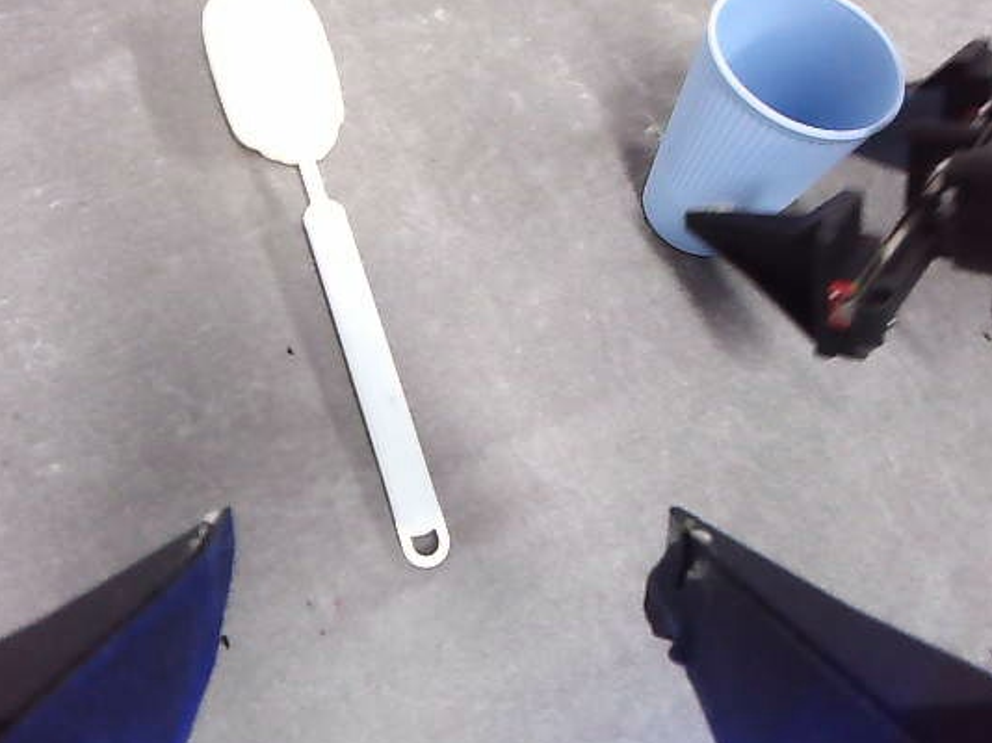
Which direction, left or right, should a viewer glance to move from the cup over to the handle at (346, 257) in this picture?
Answer: left
For the shortest reach from an image edge to the handle, should the arm enter from the right or left edge?
Answer: left
Measuring x from the photo's centre, increasing to the right, is the cup's horizontal error negative or positive?
Answer: positive
If a horizontal line sweeps down the photo from its top edge, which would it touch first, the handle or the cup?
Answer: the cup
